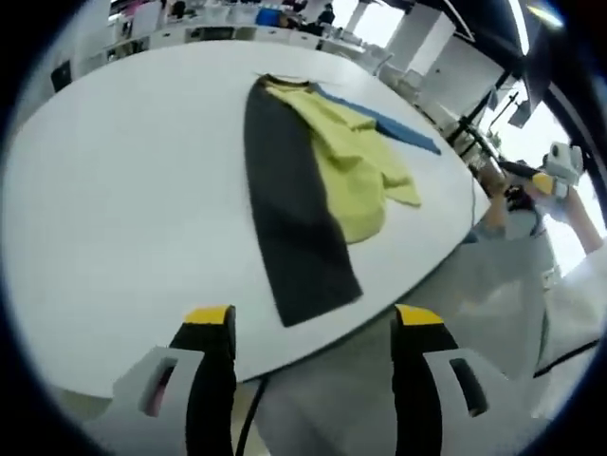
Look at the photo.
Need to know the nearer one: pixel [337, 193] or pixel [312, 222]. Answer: Pixel [312, 222].
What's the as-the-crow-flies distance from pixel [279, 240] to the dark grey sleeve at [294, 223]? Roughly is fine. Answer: 1 in.
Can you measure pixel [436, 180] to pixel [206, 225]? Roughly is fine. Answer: 19 in.
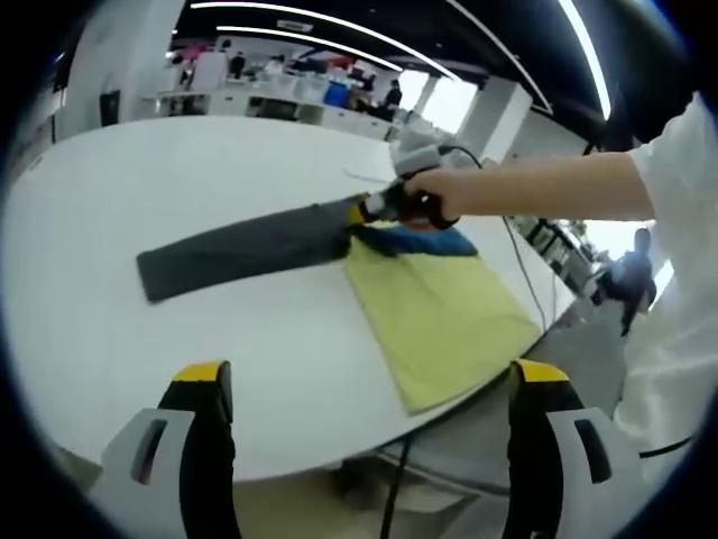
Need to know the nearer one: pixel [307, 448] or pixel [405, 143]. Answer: Pixel [307, 448].
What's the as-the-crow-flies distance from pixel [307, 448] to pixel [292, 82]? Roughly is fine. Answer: 102 in.
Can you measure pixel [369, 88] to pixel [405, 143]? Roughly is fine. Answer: 191 in.
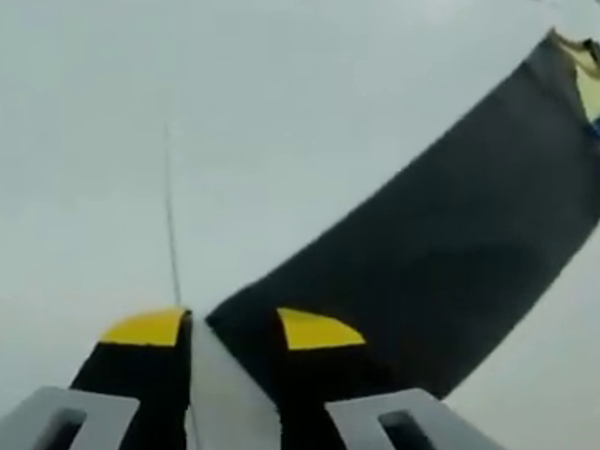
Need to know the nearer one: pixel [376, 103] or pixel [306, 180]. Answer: Pixel [306, 180].
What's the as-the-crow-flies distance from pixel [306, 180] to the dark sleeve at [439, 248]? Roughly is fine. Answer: 3 in.
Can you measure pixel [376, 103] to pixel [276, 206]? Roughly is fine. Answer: 4 in.
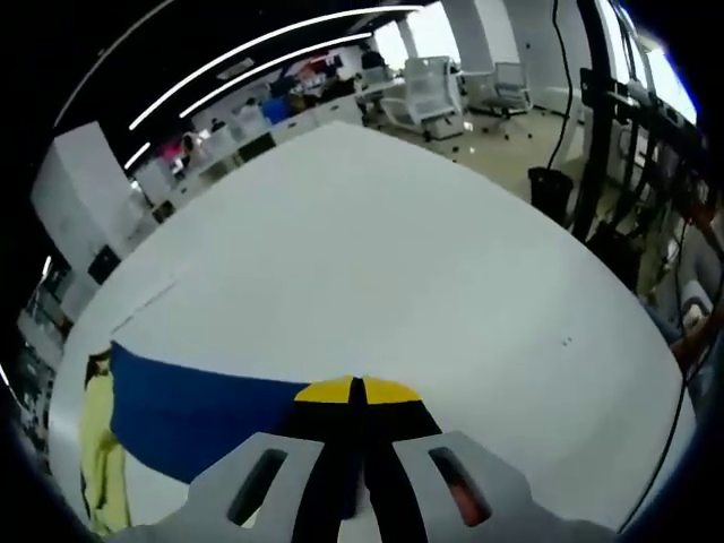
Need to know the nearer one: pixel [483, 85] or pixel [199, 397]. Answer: Pixel [199, 397].
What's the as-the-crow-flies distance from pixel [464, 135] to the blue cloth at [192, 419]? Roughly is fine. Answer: 118 in.
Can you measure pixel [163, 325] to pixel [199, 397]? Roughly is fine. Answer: 7 in.
